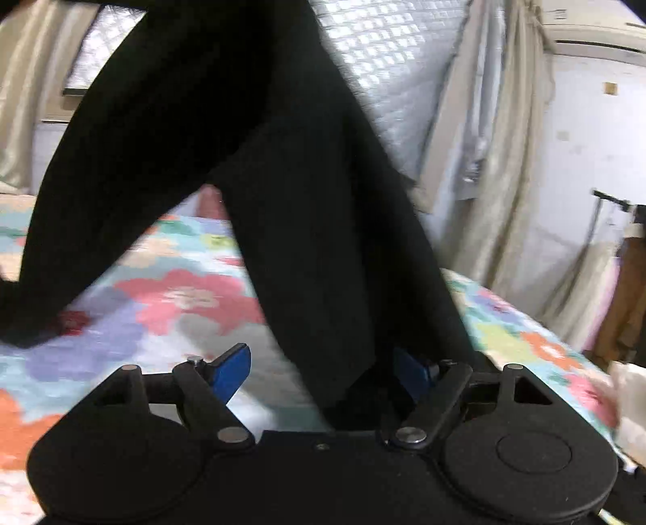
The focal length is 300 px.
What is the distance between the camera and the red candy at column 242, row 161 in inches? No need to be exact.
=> I don't see a red candy.
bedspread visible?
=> yes
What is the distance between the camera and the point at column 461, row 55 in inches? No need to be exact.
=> Roughly 40 in.
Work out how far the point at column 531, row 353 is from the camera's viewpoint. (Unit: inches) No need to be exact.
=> 18 in or so.
